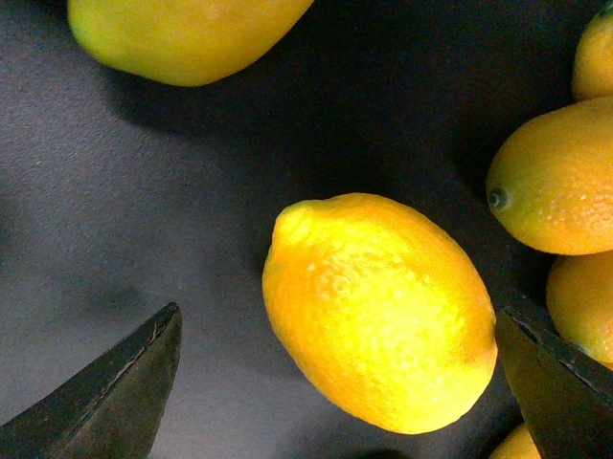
**Straight-line distance, the longer yellow-orange fruits at pixel (560,177) to the small oval lemon at pixel (377,307)? Round it. Spell it out.**
Nine centimetres

**Distance from point (505,94) to the dark matte shelf floor at pixel (144,220)? Round it. Spell it out.**
Sixteen centimetres

**Less than 5 centimetres between the lens and the small oval lemon at pixel (377,307)?**
No

**From the camera's viewpoint, is the dark matte shelf floor at pixel (144,220) closer in than point (544,403)?**
No

**From where this photo was taken, how far away is the longer yellow-orange fruits at pixel (560,177)? Round it. Spell it out.**
Thirteen centimetres

**What distance separates point (137,167) from the camera? Round it. Spell it out.**
Twelve centimetres

**Find out if point (254,254) is farther than 30 centimetres from the camera**
No

**Work out which of point (505,94) and point (243,174) is closer to the camera.**
Point (243,174)

